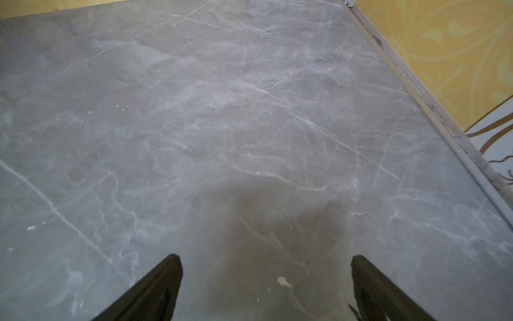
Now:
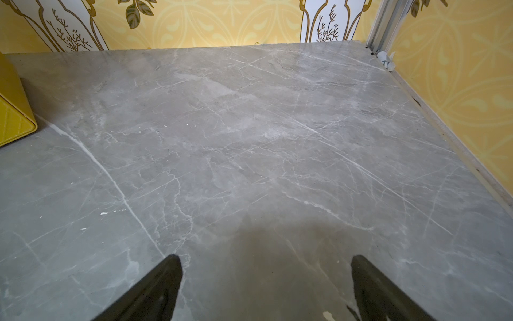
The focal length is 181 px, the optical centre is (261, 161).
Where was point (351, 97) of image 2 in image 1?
[305, 45]
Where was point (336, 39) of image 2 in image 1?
out of view
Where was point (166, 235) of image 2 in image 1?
[108, 237]
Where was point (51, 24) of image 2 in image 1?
out of view
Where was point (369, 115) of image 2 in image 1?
[323, 64]
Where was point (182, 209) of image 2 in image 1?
[123, 206]
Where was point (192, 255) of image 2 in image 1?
[140, 252]
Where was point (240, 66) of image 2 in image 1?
[176, 22]
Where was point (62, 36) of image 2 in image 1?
out of view
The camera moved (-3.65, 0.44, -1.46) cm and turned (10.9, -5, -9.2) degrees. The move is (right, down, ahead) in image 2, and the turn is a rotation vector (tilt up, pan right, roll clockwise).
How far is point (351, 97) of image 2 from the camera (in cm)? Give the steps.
Same point in image 1: (305, 45)
Lens distortion: small, but non-square pixels can throw off triangulation
Depth: about 27.3 cm
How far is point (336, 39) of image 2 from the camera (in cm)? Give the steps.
Same point in image 1: out of view, so can't triangulate
Depth: about 42.9 cm
